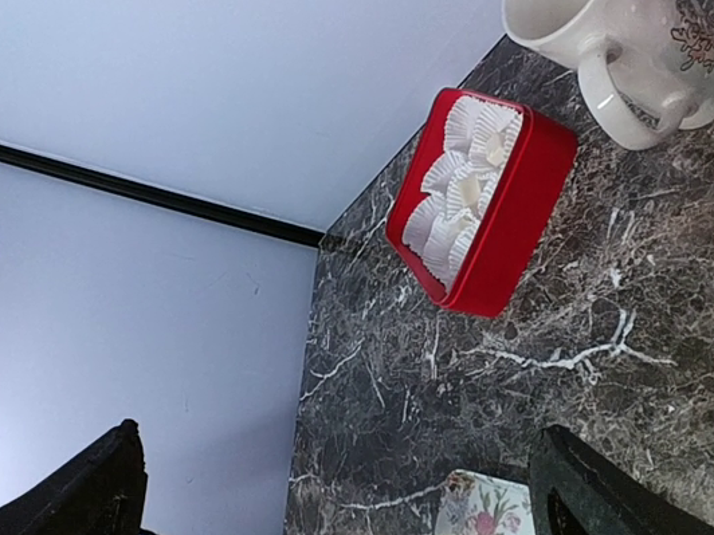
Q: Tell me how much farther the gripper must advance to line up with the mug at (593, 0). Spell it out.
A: five inches
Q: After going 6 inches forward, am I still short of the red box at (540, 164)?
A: yes
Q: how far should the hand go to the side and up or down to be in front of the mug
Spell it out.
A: right four inches, up four inches
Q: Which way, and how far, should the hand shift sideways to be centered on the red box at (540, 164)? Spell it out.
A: right six inches
